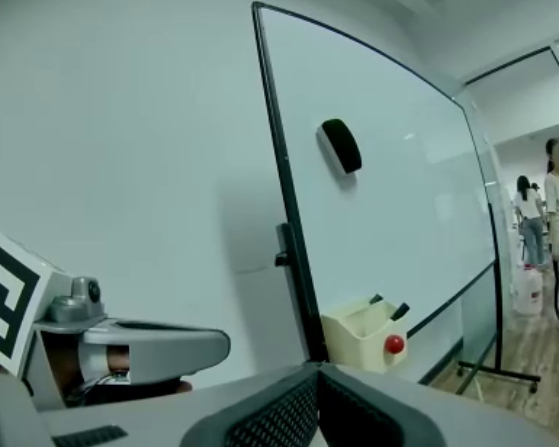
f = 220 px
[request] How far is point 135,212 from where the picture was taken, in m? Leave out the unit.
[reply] 0.685
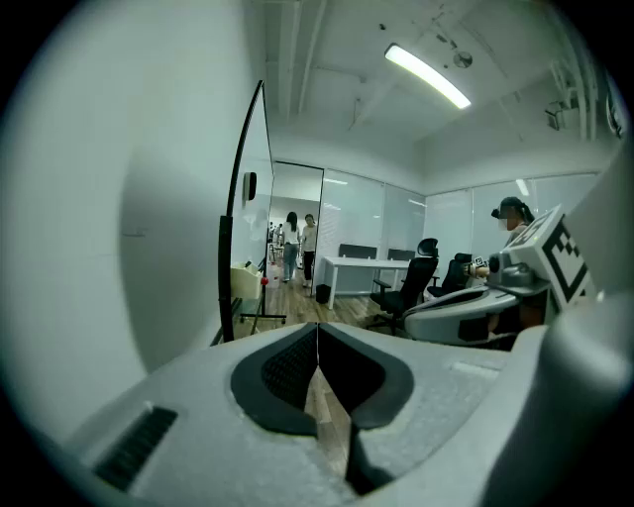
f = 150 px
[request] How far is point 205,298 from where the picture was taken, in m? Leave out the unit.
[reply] 0.330
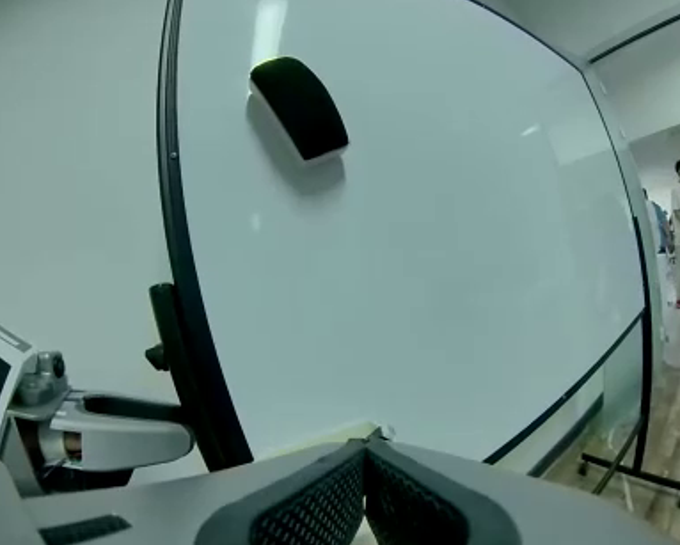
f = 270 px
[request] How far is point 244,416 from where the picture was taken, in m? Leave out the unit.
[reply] 0.216
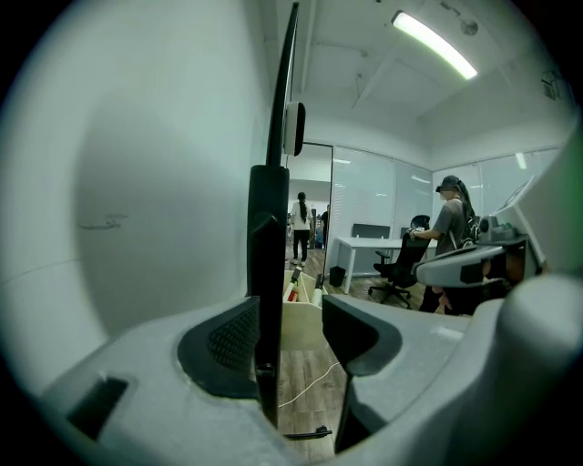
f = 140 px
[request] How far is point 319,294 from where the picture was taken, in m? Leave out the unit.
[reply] 0.262
